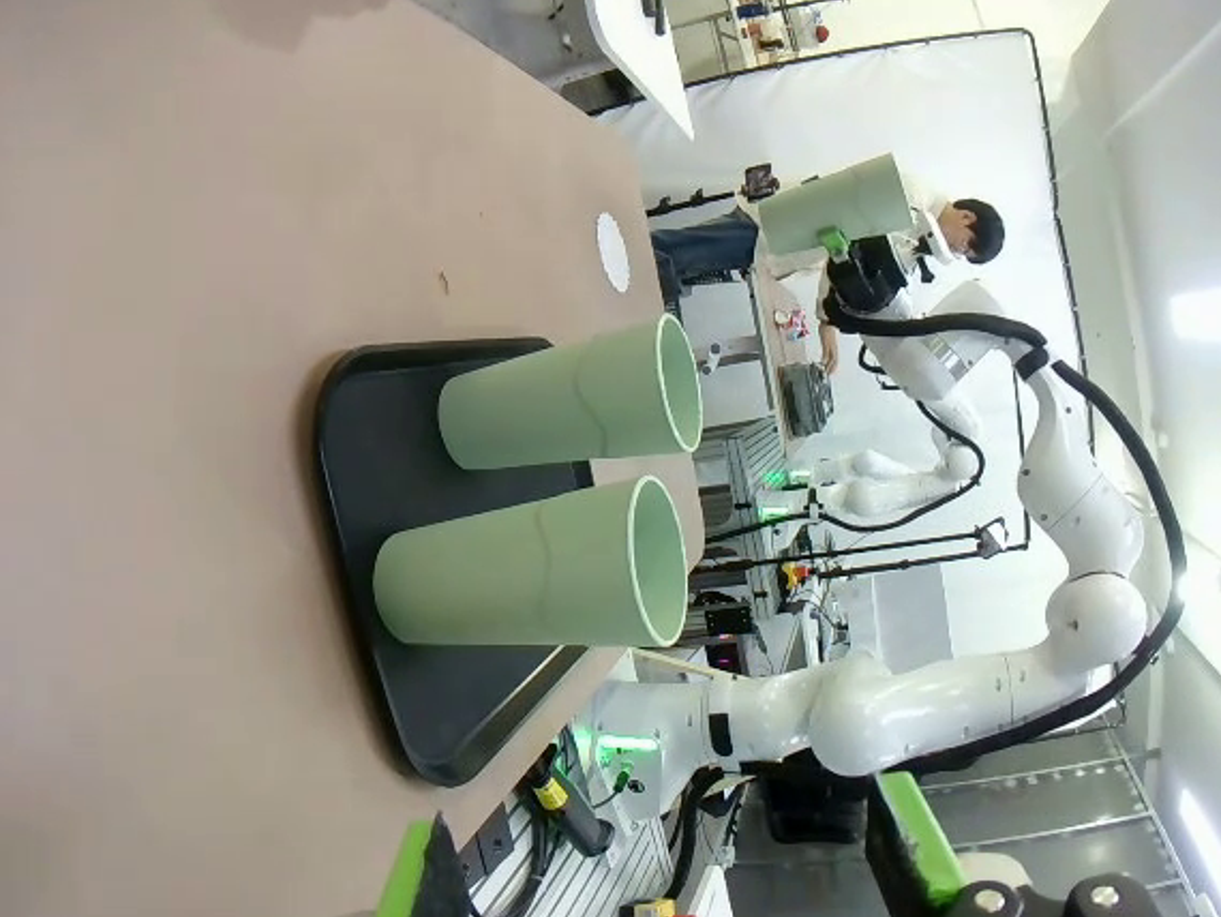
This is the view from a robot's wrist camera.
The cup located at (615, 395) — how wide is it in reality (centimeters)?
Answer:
About 6.7 cm
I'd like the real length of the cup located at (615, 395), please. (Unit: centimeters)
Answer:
About 16.4 cm
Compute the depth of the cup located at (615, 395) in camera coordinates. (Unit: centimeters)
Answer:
About 42.2 cm
